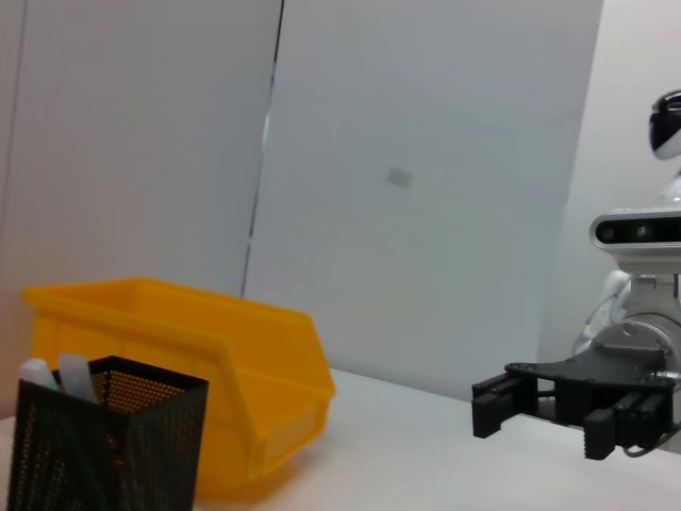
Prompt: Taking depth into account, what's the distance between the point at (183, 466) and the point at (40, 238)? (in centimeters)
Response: It comes to 29.6 cm.

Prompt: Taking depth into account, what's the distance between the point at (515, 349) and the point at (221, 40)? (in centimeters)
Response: It comes to 51.0 cm.

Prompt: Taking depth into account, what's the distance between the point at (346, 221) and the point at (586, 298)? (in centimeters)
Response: It comes to 179.9 cm.

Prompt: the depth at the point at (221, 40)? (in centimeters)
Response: Close to 76.2 cm.

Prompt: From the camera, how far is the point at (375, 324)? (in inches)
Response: I'd estimate 33.2 in.

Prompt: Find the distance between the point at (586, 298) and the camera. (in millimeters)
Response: Estimated at 2390 mm.

